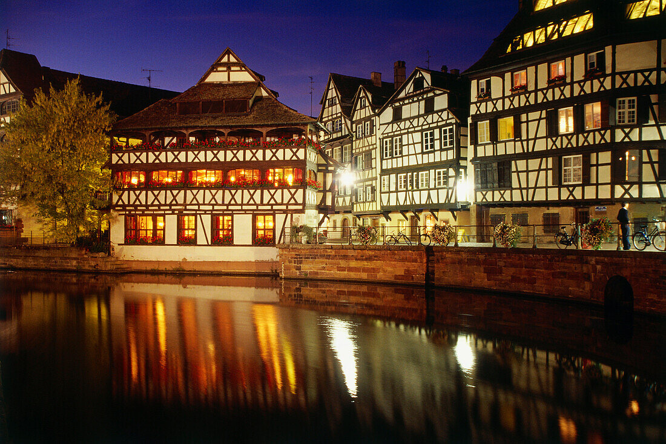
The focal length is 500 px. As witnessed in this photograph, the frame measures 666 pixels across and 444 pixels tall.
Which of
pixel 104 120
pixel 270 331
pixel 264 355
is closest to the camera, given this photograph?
pixel 264 355

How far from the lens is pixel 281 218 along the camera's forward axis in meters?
30.4

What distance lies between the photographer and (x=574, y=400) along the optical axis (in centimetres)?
1070

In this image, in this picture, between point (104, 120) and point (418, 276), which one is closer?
point (418, 276)

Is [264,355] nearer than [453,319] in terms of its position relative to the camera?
Yes

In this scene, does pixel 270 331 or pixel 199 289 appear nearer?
pixel 270 331

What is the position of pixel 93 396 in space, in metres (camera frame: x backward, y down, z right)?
(-10.88, 3.82, -5.24)

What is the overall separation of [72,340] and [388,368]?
32.9ft

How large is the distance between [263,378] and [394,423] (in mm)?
3744

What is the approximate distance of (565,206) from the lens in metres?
27.7

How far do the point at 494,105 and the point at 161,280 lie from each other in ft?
75.1

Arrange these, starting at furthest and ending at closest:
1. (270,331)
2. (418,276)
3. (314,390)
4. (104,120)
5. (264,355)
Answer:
(104,120)
(418,276)
(270,331)
(264,355)
(314,390)

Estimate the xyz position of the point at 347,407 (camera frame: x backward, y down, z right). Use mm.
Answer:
(-10266, 3827, 294)

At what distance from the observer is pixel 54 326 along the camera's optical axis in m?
17.4

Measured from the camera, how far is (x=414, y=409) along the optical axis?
10.2 m

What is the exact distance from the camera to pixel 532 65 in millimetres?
29281

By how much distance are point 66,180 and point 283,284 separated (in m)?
16.3

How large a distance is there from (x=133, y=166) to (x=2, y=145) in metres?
9.62

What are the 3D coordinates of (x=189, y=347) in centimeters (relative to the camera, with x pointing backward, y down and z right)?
(-1479, 373, -426)

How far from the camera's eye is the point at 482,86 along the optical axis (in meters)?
32.0

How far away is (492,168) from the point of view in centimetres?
3133

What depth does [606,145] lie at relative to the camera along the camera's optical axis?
25.9 m

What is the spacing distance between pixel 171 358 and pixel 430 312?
33.4 ft
